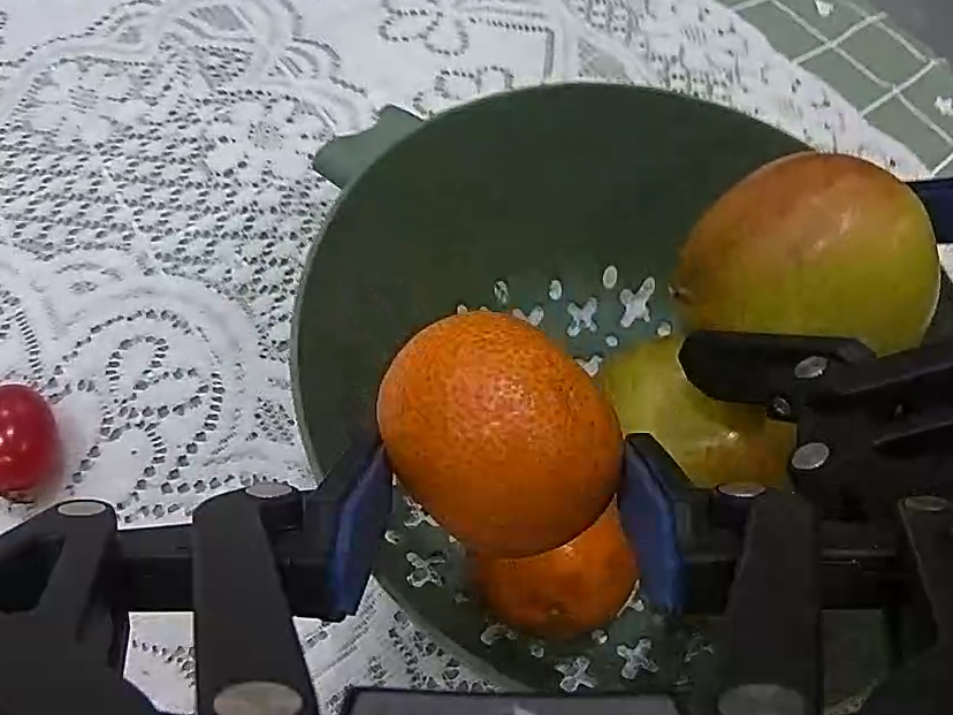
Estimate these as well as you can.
> For my depth test, please say which of the large orange at (498,435) and the green bowl is the farther object. Reply in plain English.
That would be the green bowl.
> Not the length, the width: how wide is the large orange at (498,435)? Reply in plain English.
It's about 4.3cm across.
> The yellow fruit at (818,243) is how far from the camera? Reply in plain English.
Estimated at 19.5cm.
